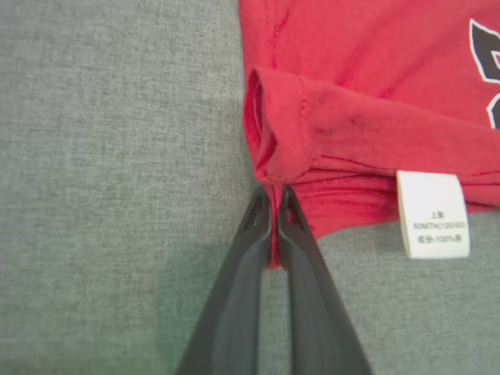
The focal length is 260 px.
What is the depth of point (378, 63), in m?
0.122
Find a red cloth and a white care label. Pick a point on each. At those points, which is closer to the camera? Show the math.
Red cloth: at (390, 85), depth ≈ 12.2 cm
White care label: at (432, 204), depth ≈ 9.5 cm
Compare the depths: 9.5 < 12.2
Closer: white care label
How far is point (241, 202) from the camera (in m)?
0.094
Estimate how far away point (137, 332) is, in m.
0.081
